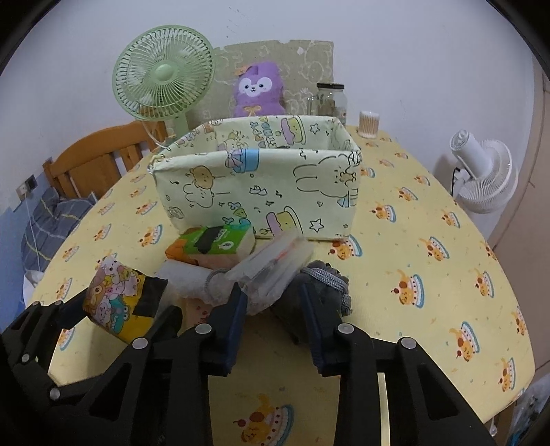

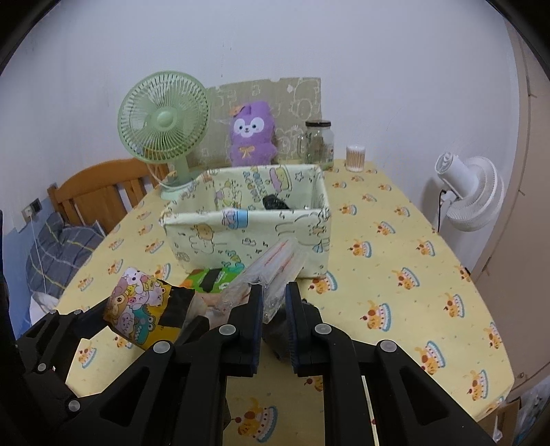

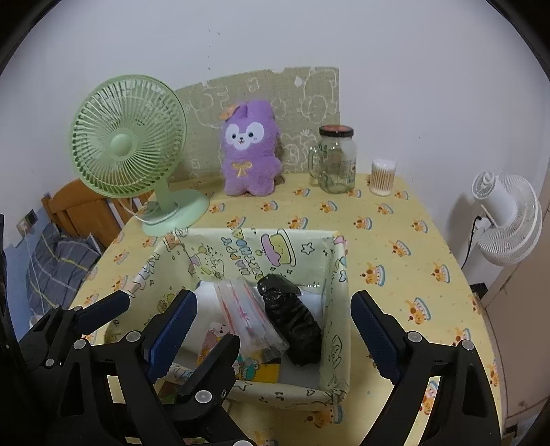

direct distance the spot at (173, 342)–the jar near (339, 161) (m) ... 0.412
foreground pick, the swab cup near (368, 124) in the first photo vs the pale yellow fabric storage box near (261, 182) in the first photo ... pale yellow fabric storage box
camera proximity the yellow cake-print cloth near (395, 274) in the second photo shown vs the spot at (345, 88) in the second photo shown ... yellow cake-print cloth near (395, 274) in the second photo shown
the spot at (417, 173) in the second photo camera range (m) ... 0.650
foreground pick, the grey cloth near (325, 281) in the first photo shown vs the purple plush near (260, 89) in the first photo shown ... grey cloth
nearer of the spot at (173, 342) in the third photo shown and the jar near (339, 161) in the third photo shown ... spot at (173, 342) in the third photo shown
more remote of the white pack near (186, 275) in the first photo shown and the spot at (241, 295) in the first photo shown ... white pack near (186, 275) in the first photo shown
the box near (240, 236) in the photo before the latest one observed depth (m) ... 0.225
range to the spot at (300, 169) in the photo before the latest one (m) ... 0.322
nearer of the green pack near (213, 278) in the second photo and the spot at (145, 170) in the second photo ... green pack near (213, 278) in the second photo
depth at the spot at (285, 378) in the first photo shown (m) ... 0.122
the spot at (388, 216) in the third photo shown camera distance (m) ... 0.363
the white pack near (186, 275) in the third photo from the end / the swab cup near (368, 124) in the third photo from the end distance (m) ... 0.545
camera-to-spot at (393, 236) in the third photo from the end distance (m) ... 0.213
